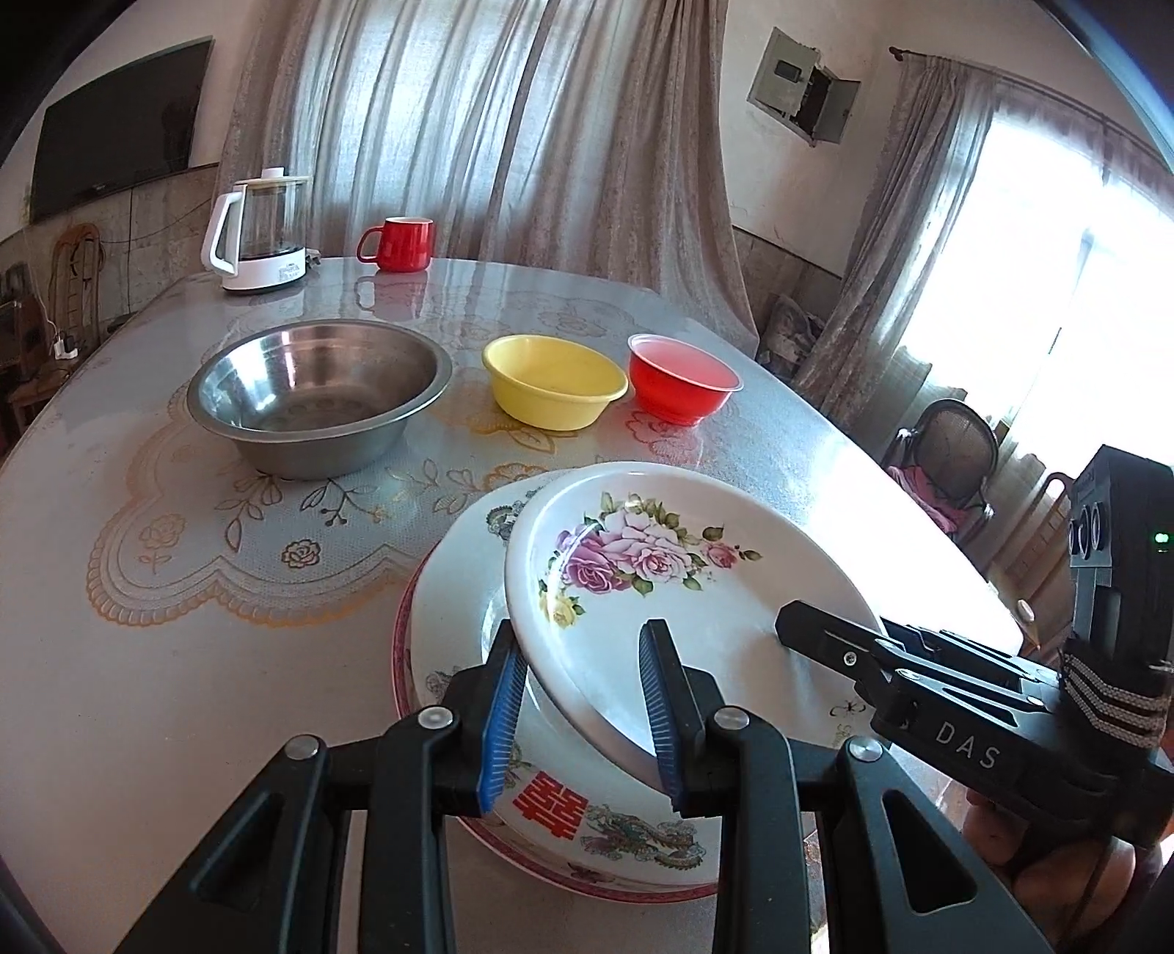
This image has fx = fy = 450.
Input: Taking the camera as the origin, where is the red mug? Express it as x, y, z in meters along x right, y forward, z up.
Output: -0.273, 0.560, 0.417
